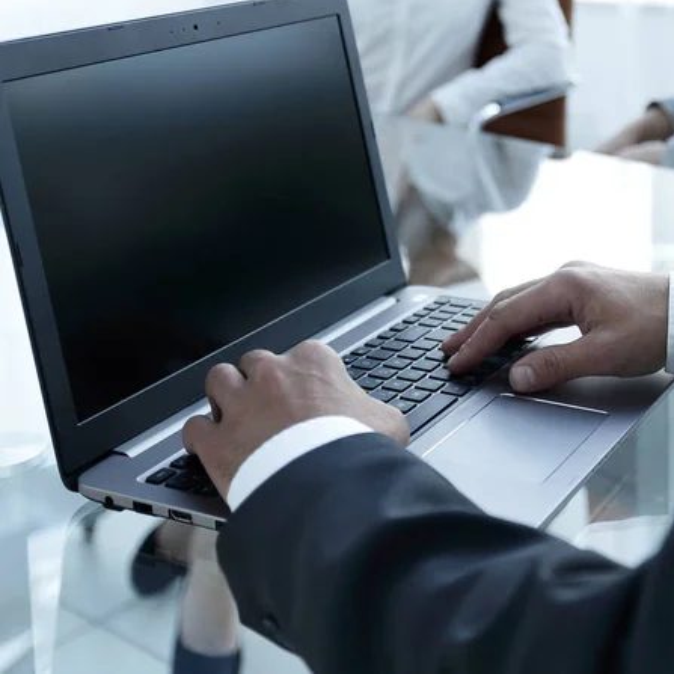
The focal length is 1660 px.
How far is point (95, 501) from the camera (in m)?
0.98
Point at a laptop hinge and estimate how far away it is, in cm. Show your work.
Position in the image: (204, 404)
Edges: (116, 453), (397, 299)
Size in the image = √((397 − 116)² + (453 − 299)²) = 320 px
Actual size ≈ 19.8 cm
Distance from the camera = focal length × actual size / size in the image = 1660 × 19.8 / 320 = 102.7 cm
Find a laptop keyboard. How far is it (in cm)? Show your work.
Position in the image: (389, 377)
Edges: (148, 483), (528, 341)
Size in the image = √((528 − 148)² + (483 − 341)²) = 406 px
Actual size ≈ 27.5 cm
Distance from the camera = focal length × actual size / size in the image = 1660 × 27.5 / 406 = 112.4 cm
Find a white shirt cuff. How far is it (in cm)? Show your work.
Position in the image: (288, 453)
Edges: (226, 493), (353, 419)
Size in the image = √((353 − 226)² + (493 − 419)²) = 147 px
Actual size ≈ 7.7 cm
Distance from the camera = focal length × actual size / size in the image = 1660 × 7.7 / 147 = 87.0 cm
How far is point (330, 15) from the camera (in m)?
1.25
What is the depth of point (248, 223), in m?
1.13
